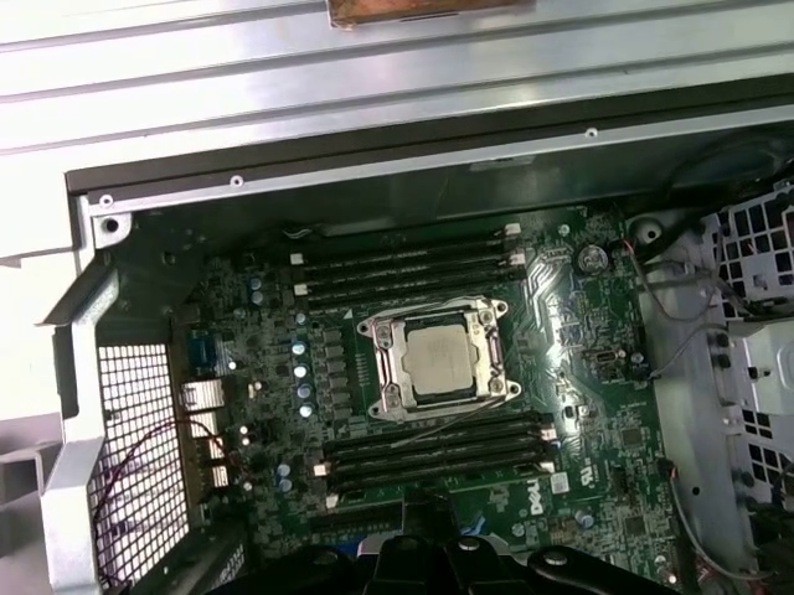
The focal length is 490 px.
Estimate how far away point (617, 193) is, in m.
0.33
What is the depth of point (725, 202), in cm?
32.9
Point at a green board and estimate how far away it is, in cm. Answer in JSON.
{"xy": [572, 325], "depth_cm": 33.5}
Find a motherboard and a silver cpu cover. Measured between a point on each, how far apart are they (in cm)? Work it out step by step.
Motherboard: at (462, 358), depth ~ 32.5 cm
Silver cpu cover: at (437, 350), depth ~ 32.5 cm
Gap across the image ~ 1.7 cm
Depth gap = 32.5 - 32.5 = 0.0 cm
Straight-line distance = sqrt(gap across the image**2 + depth gap**2) = sqrt(1.7**2 + 0.0**2) = 1.7 cm
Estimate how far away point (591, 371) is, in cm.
33.3
